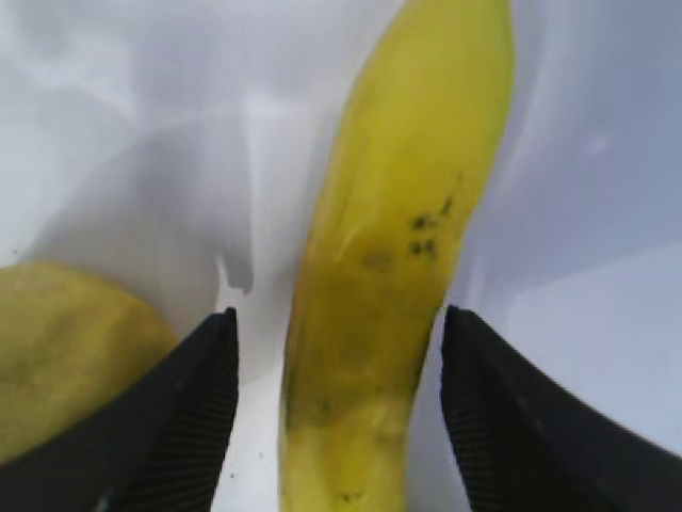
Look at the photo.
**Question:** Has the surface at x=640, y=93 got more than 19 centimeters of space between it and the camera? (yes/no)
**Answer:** No

